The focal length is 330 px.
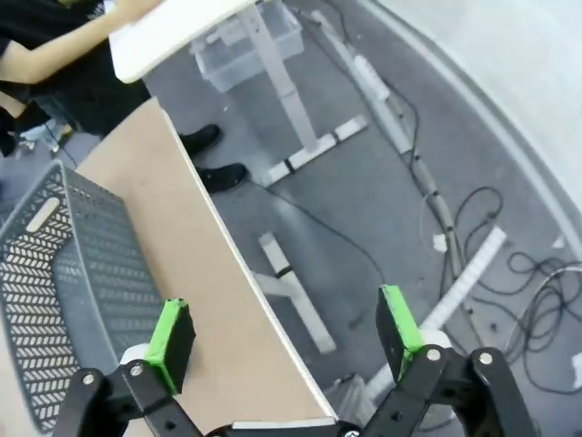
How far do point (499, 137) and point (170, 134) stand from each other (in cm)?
127.6

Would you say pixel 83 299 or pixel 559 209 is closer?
pixel 83 299

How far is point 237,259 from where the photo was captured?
37.5cm

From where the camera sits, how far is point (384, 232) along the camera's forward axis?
3.940ft

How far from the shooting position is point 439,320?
104.0 cm

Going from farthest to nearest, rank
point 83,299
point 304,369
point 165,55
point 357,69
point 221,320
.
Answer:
1. point 357,69
2. point 165,55
3. point 83,299
4. point 221,320
5. point 304,369

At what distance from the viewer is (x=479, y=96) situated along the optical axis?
1.182 metres

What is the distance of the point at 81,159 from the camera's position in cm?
177.1

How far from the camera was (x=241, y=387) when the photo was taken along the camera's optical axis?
33.7cm

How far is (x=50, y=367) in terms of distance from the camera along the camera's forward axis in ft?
1.134

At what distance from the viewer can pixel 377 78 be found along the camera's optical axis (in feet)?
4.335

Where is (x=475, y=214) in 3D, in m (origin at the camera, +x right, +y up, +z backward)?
(0.695, 0.045, -1.119)

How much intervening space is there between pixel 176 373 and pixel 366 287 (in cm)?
112.4

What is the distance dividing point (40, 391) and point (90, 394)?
0.393 metres

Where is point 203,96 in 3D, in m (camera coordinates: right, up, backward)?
(-0.462, 0.683, -1.607)

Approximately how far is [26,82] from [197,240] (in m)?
0.599

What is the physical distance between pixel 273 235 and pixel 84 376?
4.050 ft

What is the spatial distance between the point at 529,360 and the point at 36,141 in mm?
3359

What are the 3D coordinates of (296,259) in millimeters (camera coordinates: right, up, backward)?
(22, -129, -1265)

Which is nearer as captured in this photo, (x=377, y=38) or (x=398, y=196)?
(x=398, y=196)

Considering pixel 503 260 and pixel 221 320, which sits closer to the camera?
pixel 221 320

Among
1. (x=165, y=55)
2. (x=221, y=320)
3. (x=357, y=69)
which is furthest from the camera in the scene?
(x=357, y=69)

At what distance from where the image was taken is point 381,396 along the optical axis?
103.6 centimetres
